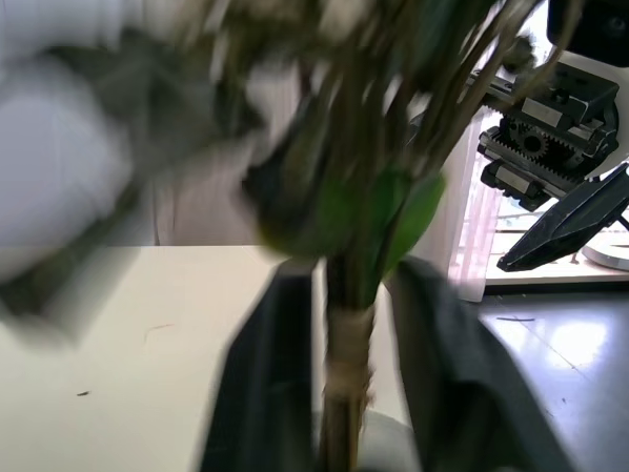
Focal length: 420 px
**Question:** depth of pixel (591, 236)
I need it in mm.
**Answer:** ~159 millimeters

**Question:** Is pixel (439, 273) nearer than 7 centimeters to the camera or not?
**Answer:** No

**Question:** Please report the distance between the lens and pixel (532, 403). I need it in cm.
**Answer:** ~6.4 centimeters

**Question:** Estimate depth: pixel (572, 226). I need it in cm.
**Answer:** ~15.4 centimeters

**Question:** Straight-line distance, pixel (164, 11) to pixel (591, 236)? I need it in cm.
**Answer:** ~16.4 centimeters

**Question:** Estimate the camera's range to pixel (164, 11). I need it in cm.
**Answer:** ~8.2 centimeters

